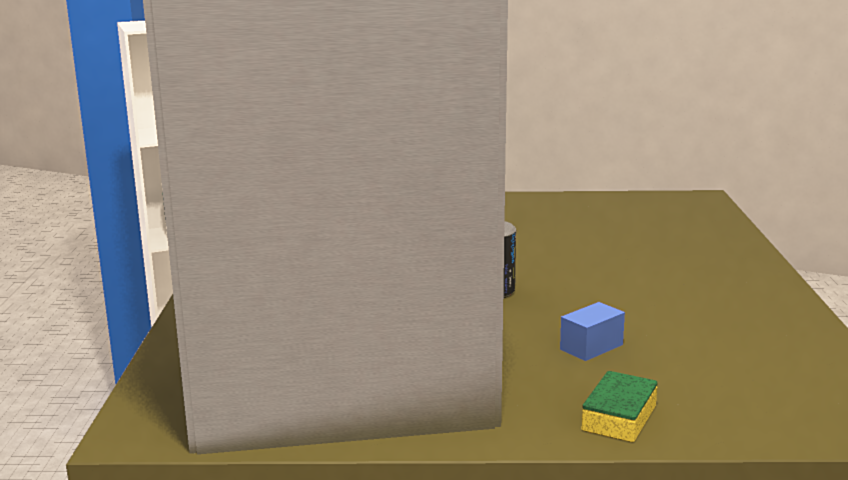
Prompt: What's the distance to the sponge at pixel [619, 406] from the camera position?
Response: Roughly 1.21 m

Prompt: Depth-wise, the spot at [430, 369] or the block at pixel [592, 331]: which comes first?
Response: The spot at [430, 369]

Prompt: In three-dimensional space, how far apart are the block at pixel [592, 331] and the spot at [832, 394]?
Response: Roughly 0.31 m

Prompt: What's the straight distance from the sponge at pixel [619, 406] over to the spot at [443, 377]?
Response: Roughly 0.21 m

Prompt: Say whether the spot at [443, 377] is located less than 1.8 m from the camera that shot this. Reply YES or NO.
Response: YES

